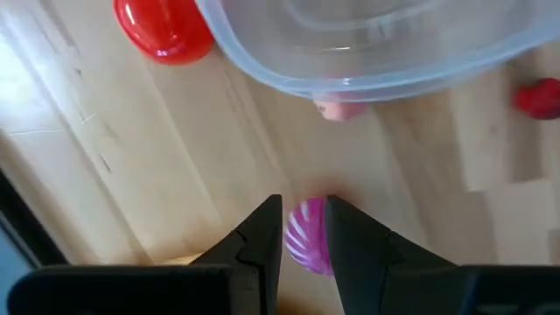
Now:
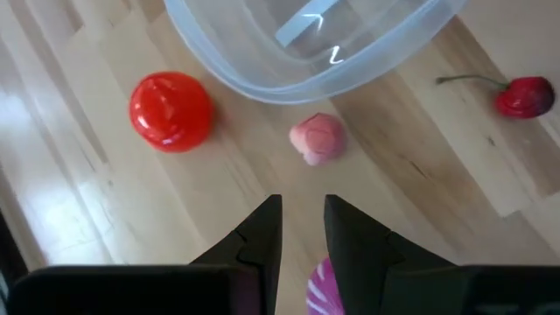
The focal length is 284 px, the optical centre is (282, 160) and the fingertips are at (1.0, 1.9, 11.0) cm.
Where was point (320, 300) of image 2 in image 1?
[300, 236]
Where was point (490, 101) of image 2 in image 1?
[512, 91]
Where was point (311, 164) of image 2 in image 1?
[326, 117]
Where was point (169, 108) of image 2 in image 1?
[167, 10]
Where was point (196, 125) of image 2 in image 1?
[198, 41]
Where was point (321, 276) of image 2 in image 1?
[305, 217]
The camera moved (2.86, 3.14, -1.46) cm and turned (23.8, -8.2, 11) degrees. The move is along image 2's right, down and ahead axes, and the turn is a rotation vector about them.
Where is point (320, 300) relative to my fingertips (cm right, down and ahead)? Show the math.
In image 1: (300, 236)
Lens distortion: small
Without the rotation = (300, 236) rotated by (-23.8, 8.2, -11) degrees = (383, 381)
Disparity in y = 381 - 300 = 81 px
Pixels from centre = 381 - 160 = 221 px
Depth = (focal length · move down - pixels from centre · move ahead) / disparity = (284 · 3.14 - 221 · (-1.46)) / 81 = (891.76 - (-322.66)) / 81 = 1214.42 / 81 = 15.0 cm
Right of the camera = (x - centre x) · depth / focal length = (320 - 282) · 15.0 / 284 = 2.0 cm
Down from the camera = (y - centre y) · depth / focal length = (300 - 160) · 15.0 / 284 = 7.4 cm
Offset = (right, down, depth) - fingertips = (2.0, 7.4, 15.0) - (1.0, 1.9, 11.0) = (1.0, 5.5, 4.0) cm
Would the fingertips close on that exact spot? no
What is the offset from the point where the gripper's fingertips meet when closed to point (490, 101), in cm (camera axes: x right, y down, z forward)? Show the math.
In image 1: (512, 91)
Lens distortion: small
Without the rotation = (512, 91) rotated by (-23.8, 8.2, -11) degrees = (566, 158)
Disparity in x = 566 - 490 = 76 px
Pixels from centre = 566 - 282 = 284 px
Depth = (focal length · move right - pixels from centre · move ahead) / disparity = (284 · 2.86 - 284 · (-1.46)) / 76 = (812.24 - (-414.64)) / 76 = 1226.88 / 76 = 16.1 cm
Right of the camera = (x - centre x) · depth / focal length = (490 - 282) · 16.1 / 284 = 11.8 cm
Down from the camera = (y - centre y) · depth / focal length = (101 - 160) · 16.1 / 284 = -3.3 cm
Offset = (right, down, depth) - fingertips = (11.8, -3.3, 16.1) - (1.0, 1.9, 11.0) = (10.8, -5.2, 5.1) cm
Would the fingertips close on that exact spot? no
